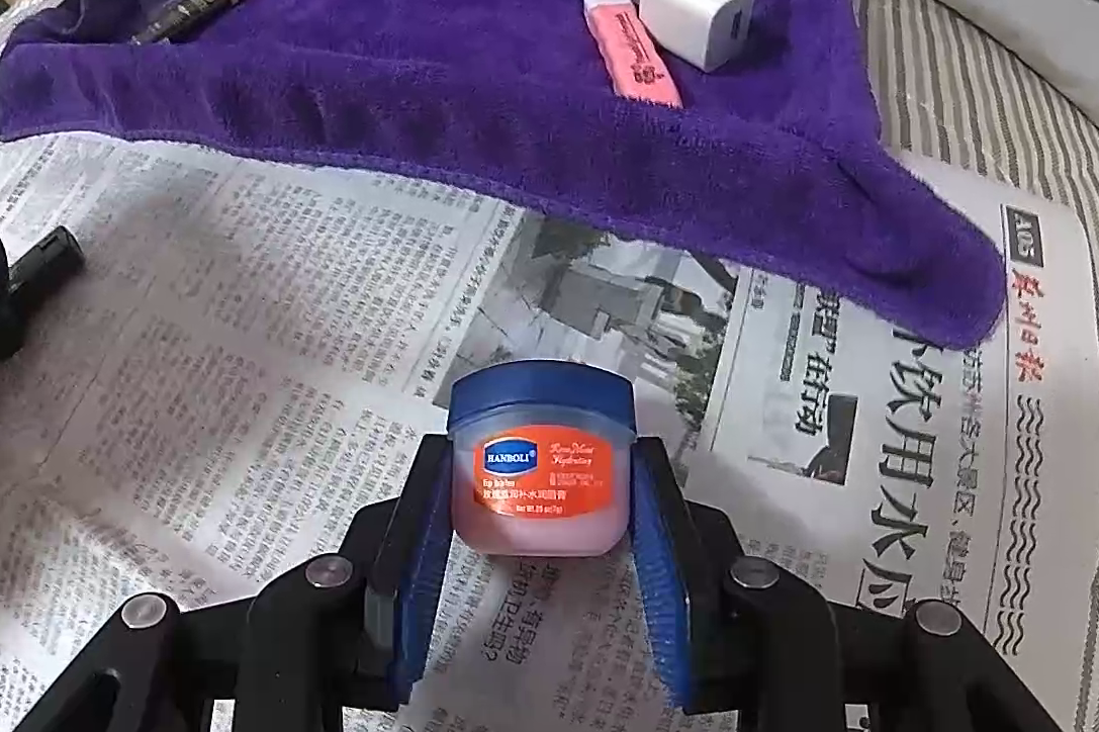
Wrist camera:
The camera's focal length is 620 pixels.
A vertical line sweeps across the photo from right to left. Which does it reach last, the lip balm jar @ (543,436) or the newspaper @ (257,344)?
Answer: the newspaper
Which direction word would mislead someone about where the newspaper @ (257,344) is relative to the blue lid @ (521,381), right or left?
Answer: right
